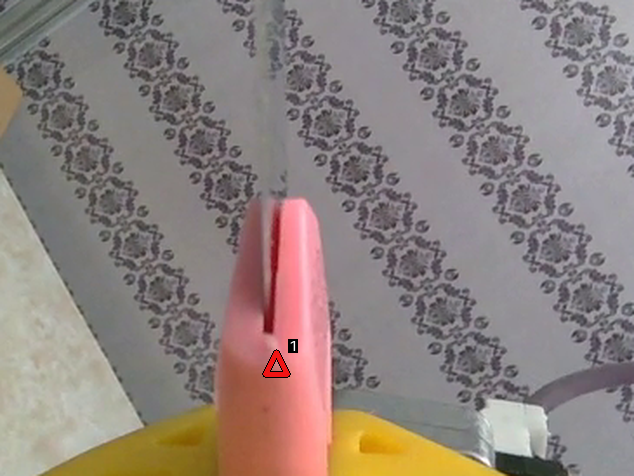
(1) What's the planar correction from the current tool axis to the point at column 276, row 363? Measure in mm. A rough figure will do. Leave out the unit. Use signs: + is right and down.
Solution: [0, -34]
